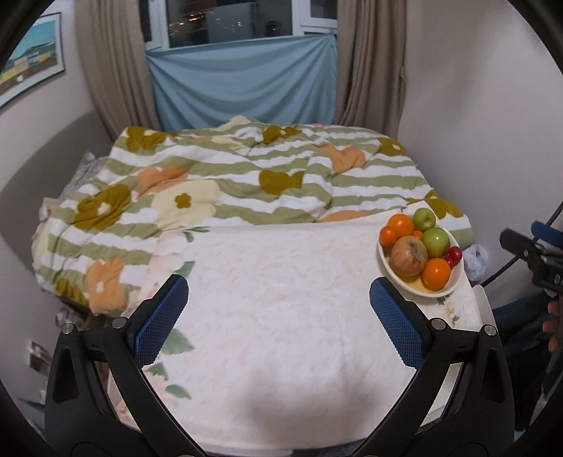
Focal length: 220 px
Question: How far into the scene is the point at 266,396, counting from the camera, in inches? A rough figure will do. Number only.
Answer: 9

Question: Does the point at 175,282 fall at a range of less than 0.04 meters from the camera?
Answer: nope

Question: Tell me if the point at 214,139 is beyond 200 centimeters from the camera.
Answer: nope

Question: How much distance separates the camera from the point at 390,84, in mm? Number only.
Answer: 1110

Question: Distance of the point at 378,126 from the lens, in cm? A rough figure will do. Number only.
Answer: 137

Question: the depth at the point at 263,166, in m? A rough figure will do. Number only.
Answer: 0.95

